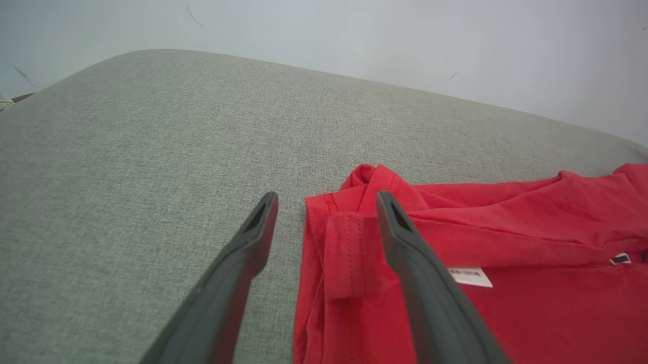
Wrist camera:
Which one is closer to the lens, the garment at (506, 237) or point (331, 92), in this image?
Comparing the garment at (506, 237) and point (331, 92), the smaller distance from the camera belongs to the garment at (506, 237).
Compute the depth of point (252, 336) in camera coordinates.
The camera depth at point (252, 336) is 11.3 cm.
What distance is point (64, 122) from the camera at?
The z-distance from the camera to point (64, 122) is 19.1 cm.
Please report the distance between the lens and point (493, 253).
Along the camera's viewing axis, point (493, 253) is 12.8 cm out.
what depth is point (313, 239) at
Seen from the camera, point (313, 239) lies at a depth of 14.0 cm.
